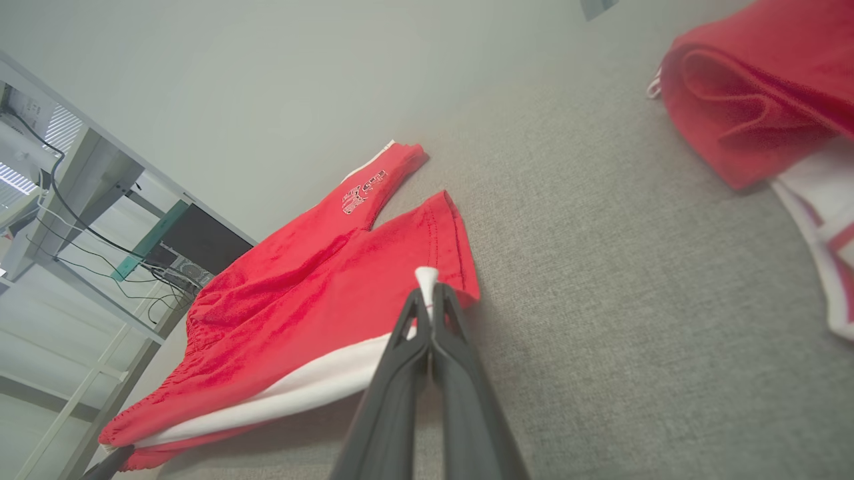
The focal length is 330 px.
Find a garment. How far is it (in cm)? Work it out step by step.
Pixel: (291, 317)
Edge pixels: (137, 447), (455, 207)
Span in the image = sqrt((455 - 137)^2 + (447 - 207)^2) = 398 px
Actual span ≈ 28.4 cm
Distance from the camera = focal length * actual span / span in the image = 330 * 28.4 / 398 = 23.5 cm
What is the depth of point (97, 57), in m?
0.637
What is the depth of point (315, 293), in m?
0.251
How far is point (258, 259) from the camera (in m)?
0.367
